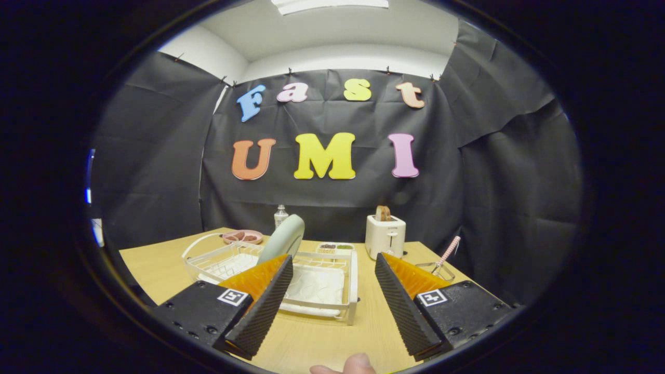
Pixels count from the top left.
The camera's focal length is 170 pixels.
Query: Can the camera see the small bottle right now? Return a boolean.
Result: true
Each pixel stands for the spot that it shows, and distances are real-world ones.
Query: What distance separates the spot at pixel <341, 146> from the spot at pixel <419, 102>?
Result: 72.2 cm
